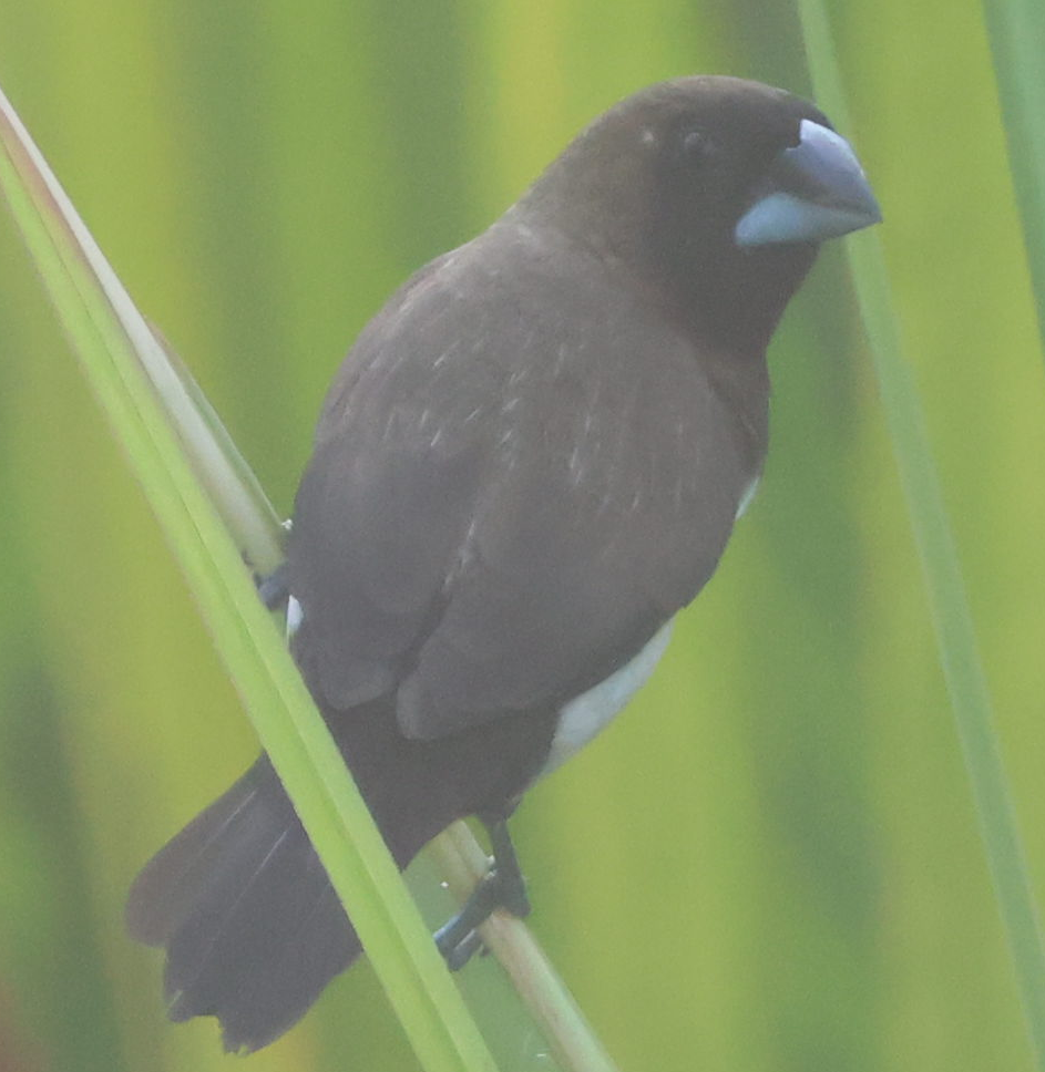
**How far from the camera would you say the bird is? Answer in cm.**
20.7

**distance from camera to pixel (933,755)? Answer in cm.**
26.7

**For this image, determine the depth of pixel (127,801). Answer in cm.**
25.7

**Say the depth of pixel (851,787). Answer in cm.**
26.7

